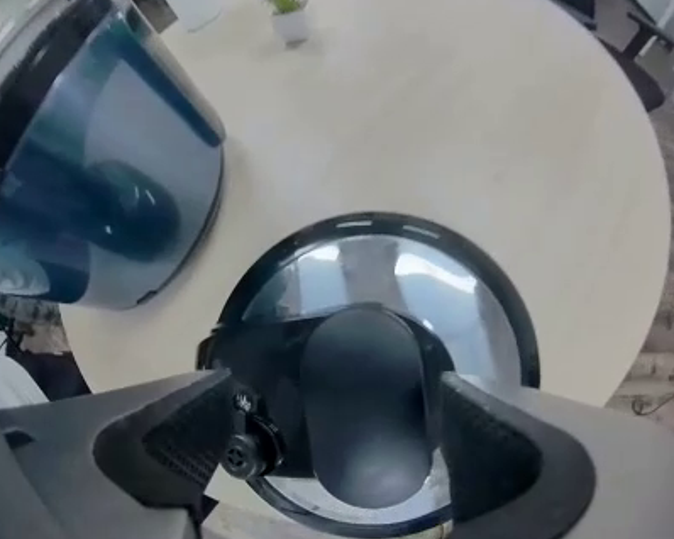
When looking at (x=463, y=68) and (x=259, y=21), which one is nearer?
(x=463, y=68)

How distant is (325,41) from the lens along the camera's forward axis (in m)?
0.288

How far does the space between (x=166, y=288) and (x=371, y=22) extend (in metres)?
0.462

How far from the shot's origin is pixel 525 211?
0.207 metres

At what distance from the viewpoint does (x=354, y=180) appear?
238 mm

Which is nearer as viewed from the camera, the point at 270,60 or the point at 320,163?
the point at 320,163

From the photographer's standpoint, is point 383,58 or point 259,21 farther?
point 259,21

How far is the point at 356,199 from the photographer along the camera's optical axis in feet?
0.770

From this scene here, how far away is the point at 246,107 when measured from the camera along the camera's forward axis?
28.3cm

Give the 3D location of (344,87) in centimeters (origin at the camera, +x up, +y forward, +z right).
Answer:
(21.8, 26.4, 1.0)

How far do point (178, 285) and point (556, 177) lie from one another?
416 millimetres

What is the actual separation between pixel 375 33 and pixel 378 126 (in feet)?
0.613

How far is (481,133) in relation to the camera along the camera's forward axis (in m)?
0.227

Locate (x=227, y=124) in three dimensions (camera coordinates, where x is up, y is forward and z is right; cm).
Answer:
(18.5, 28.2, -14.0)

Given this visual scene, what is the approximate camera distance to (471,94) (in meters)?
0.236

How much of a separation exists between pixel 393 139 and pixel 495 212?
123 millimetres

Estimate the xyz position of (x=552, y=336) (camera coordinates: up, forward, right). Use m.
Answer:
(-0.061, 0.184, 0.189)

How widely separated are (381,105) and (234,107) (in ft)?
0.637

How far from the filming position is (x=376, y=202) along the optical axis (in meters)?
0.231

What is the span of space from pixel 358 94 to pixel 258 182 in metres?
0.156

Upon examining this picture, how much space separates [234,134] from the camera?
0.907 feet
